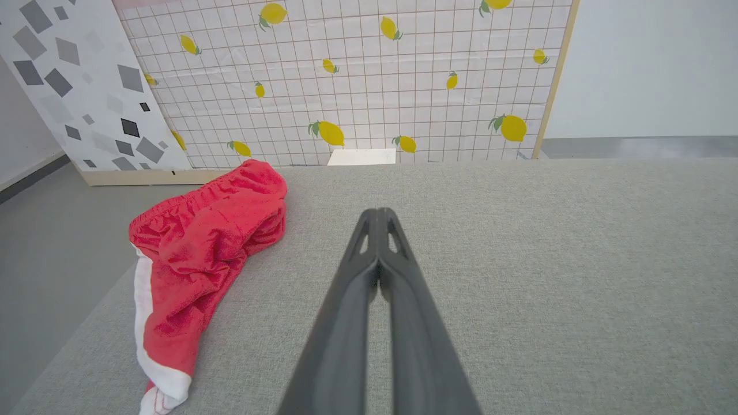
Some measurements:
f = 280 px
Pixel [196, 376] or pixel [598, 143], which one's closer? -> pixel [196, 376]
Now determine: pixel [610, 271] or pixel [409, 282], which is farther from the camera? -> pixel [610, 271]
distance from pixel [134, 178] to pixel [190, 125]? Answer in cm. Just the number. -> 43.6
For this image, determine the depth of pixel [190, 125]. Answer in cm. Just the number. -> 98.2
Now determine: pixel [459, 379] or pixel [134, 178], which is farther from the camera? -> pixel [134, 178]
